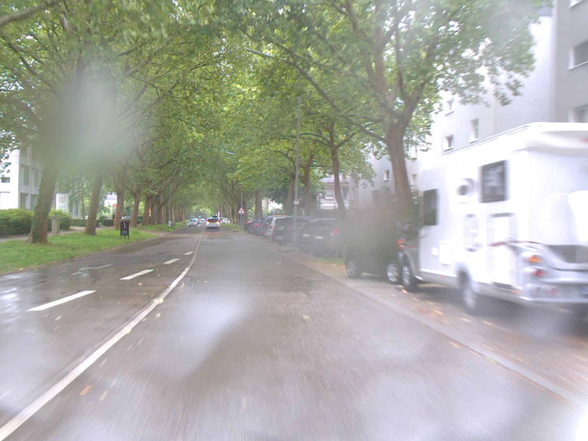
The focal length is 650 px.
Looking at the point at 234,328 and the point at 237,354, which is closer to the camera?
the point at 237,354

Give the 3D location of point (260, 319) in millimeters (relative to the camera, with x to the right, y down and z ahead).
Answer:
(-529, 1481, 10199)

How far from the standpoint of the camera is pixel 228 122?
49.1 metres

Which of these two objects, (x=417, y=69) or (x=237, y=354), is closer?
(x=237, y=354)

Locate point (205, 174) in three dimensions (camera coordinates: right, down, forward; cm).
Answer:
(-1063, -531, 7751)

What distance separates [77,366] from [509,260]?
19.4ft

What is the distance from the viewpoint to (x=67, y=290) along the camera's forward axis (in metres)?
14.7

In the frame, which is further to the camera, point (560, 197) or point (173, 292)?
point (173, 292)

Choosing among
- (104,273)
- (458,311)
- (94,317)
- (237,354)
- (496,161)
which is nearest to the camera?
(237,354)

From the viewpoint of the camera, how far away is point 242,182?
6547cm

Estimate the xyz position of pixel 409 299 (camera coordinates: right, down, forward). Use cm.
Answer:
(219, 142, 1252)

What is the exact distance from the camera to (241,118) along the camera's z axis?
147ft

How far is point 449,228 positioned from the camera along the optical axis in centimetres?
1162

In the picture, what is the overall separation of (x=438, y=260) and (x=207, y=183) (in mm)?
67029

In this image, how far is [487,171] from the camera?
1005 centimetres

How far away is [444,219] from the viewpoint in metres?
11.9

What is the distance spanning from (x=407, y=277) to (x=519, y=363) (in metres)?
7.30

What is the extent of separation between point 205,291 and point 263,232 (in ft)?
119

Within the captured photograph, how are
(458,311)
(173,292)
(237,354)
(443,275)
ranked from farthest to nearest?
(173,292)
(443,275)
(458,311)
(237,354)

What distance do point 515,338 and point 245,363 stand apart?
12.4 feet

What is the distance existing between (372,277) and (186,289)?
5.77m

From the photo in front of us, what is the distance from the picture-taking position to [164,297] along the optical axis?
13.1 meters

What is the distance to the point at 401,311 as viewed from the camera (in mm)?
11506
